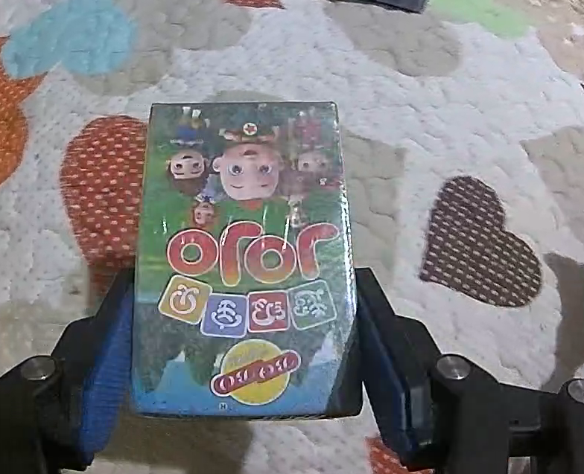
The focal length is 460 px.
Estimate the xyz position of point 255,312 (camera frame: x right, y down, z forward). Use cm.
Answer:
(-0.8, 1.7, 10.3)

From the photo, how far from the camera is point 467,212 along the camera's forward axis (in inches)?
9.17

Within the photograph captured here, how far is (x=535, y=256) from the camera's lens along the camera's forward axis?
227 mm

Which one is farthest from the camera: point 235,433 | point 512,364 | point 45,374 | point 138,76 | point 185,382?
point 138,76

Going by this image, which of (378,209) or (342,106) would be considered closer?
(378,209)

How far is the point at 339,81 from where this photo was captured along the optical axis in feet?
0.834

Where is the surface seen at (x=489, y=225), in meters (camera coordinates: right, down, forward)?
(0.106, -0.003, 0.231)

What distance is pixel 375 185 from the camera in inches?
9.06

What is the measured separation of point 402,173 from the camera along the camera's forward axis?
23.6 centimetres

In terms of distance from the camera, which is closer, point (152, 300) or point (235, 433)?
point (152, 300)

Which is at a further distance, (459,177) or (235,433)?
(459,177)

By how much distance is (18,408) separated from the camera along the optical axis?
6.2 cm

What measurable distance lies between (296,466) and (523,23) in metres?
0.355

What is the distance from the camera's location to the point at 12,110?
0.694 feet

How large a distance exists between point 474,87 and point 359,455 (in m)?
0.228

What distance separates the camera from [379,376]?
8.9cm

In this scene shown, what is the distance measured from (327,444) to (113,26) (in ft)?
0.852

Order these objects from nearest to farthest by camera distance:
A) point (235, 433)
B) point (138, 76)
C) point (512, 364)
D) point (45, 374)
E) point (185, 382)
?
point (45, 374) → point (185, 382) → point (235, 433) → point (512, 364) → point (138, 76)

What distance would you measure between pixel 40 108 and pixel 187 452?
0.619 feet

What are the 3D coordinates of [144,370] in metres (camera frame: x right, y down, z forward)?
(-0.032, 0.031, 0.097)

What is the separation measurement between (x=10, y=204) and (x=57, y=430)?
169 mm

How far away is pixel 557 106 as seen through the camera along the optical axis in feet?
0.922

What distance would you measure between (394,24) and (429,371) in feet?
0.884
